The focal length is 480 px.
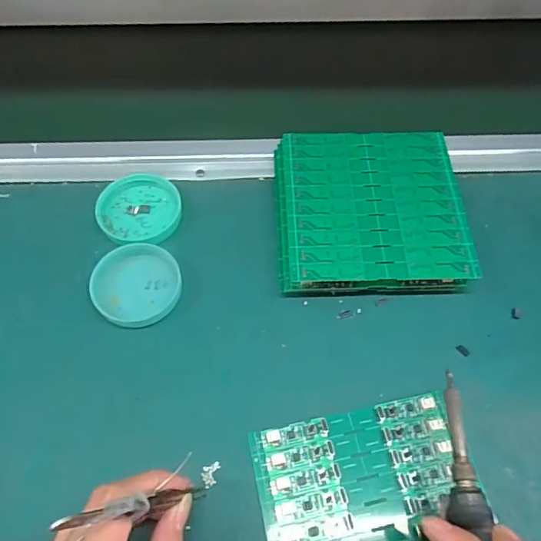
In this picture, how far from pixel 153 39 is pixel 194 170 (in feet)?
1.261

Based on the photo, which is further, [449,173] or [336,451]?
[449,173]

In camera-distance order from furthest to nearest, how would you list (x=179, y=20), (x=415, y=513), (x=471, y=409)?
(x=179, y=20) > (x=471, y=409) > (x=415, y=513)

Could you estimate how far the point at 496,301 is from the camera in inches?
14.42

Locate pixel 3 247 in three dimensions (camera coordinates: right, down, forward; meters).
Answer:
(-0.212, -0.019, 0.384)

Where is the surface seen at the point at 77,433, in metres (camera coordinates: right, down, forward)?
(-0.126, 0.106, 0.316)

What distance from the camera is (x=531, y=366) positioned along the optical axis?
0.345 m

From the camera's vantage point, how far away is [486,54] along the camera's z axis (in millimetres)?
675

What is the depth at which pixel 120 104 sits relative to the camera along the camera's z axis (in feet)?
2.442

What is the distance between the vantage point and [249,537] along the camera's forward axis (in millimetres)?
285

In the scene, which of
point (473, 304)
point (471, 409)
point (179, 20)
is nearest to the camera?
point (471, 409)

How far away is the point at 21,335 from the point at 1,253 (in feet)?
0.262

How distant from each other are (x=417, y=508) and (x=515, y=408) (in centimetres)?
9.9

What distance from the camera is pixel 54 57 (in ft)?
2.255

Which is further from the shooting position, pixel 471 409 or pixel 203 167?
pixel 203 167

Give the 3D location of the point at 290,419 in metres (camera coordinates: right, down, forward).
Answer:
(0.014, 0.100, 0.325)

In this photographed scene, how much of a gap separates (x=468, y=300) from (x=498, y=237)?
0.068m

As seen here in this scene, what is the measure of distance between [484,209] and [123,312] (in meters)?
0.306

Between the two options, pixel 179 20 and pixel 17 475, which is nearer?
pixel 17 475

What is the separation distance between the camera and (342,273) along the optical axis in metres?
0.345

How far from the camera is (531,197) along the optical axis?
41.8 cm

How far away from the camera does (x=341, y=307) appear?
14.31 inches

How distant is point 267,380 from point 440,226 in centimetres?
17.4
